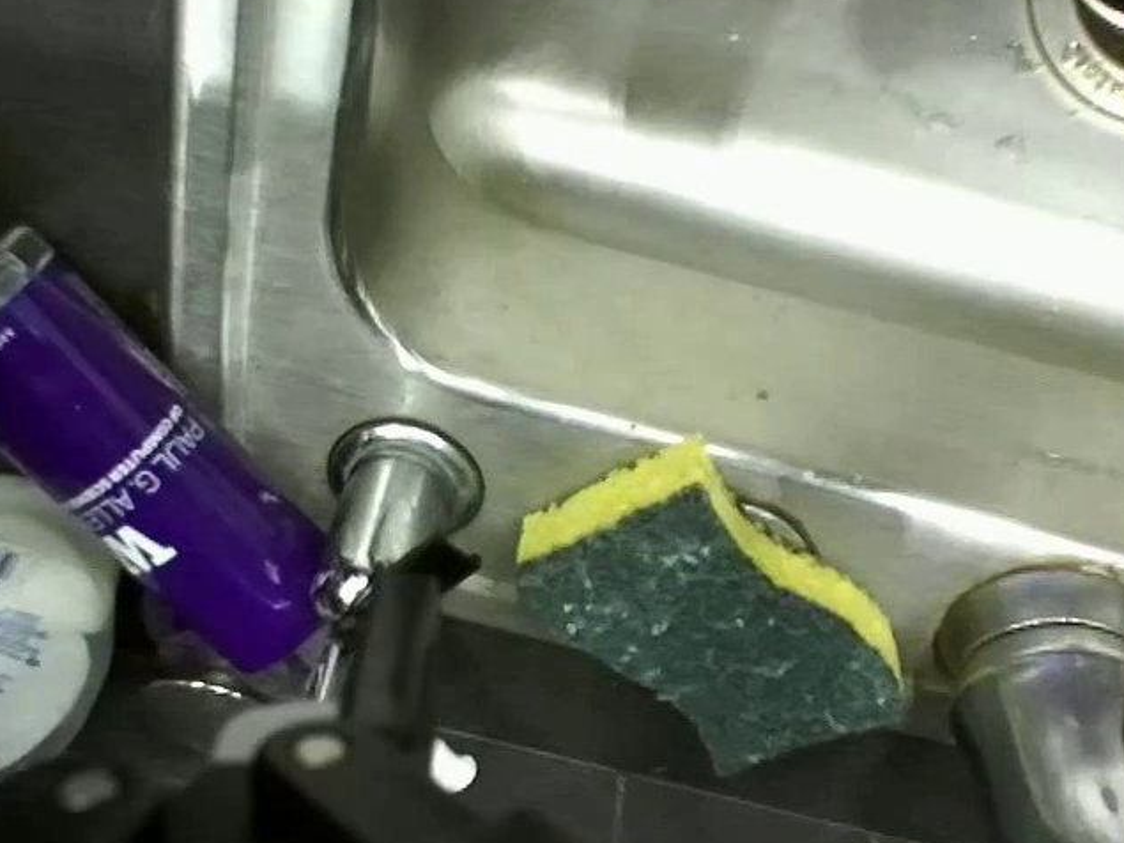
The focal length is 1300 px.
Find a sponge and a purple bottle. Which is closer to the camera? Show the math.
Sponge: pixel (731, 622), depth ≈ 37.5 cm
Purple bottle: pixel (15, 339), depth ≈ 32.5 cm
Comparison: 32.5 < 37.5
Closer: purple bottle
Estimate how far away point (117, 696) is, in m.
0.46
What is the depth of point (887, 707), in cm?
38.9
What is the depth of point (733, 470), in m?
0.38
